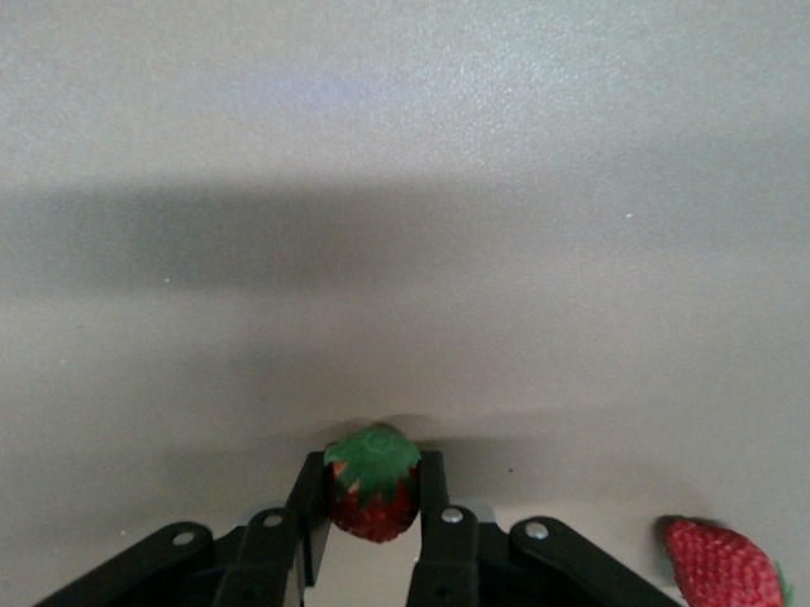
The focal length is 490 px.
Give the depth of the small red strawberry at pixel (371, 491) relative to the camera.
5 in
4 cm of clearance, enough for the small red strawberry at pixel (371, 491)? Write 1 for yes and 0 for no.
1
